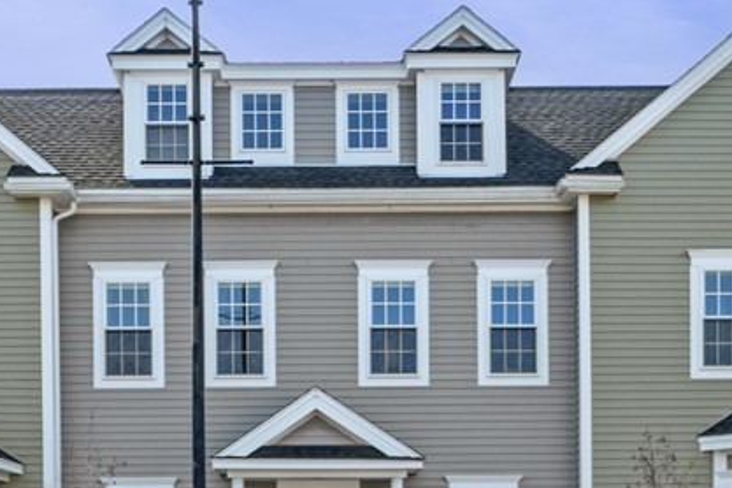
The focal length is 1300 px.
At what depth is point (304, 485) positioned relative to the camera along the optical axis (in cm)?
2062

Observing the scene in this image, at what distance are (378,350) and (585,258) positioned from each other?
3.63m

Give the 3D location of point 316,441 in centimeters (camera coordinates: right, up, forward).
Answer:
(-78, -314, 2046)

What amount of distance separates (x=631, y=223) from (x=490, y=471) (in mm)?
4591

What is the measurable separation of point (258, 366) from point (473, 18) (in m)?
6.94

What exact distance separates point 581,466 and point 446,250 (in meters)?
4.12

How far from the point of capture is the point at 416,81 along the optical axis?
883 inches

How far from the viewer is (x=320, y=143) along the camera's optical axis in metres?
22.5

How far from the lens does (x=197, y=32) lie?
1682 centimetres

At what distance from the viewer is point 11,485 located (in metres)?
20.0

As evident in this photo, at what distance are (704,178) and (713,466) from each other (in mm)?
4618

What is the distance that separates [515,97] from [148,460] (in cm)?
1025

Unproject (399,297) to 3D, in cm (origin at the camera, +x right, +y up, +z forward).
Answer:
(54, -89, 2145)

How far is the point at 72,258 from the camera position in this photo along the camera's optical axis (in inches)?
829

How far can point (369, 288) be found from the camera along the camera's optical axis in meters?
21.4

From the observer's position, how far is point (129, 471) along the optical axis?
20.6 m

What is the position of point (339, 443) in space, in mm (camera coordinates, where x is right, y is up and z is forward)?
(-420, -3151, 20370)

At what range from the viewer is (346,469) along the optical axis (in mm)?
19842
